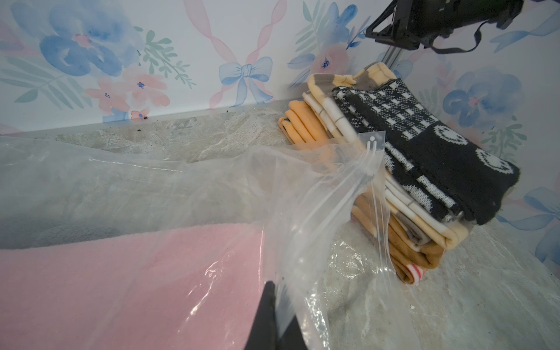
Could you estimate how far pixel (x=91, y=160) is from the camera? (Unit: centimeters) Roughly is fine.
approx. 36 cm
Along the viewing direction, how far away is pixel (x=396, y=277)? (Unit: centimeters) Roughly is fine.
approx. 35 cm
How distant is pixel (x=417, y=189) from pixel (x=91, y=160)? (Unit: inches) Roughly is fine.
approx. 23 in
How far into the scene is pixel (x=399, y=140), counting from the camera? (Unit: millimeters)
approx. 362 mm
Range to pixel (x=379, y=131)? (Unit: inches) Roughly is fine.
approx. 15 in
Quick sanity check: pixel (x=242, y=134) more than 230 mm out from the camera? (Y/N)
Y
